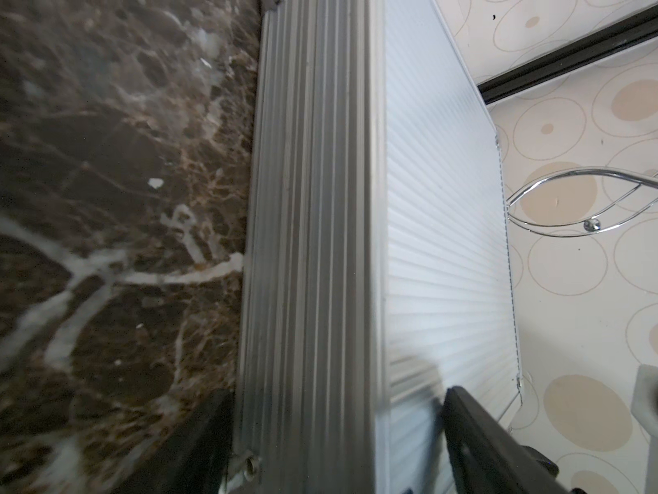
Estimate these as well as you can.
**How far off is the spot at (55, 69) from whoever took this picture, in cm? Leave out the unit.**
7.8

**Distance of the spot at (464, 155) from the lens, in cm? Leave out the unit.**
15.1

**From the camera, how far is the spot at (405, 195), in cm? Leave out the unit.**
8.9

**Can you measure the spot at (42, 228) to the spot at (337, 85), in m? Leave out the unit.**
0.089

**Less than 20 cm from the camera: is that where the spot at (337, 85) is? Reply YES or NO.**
YES.

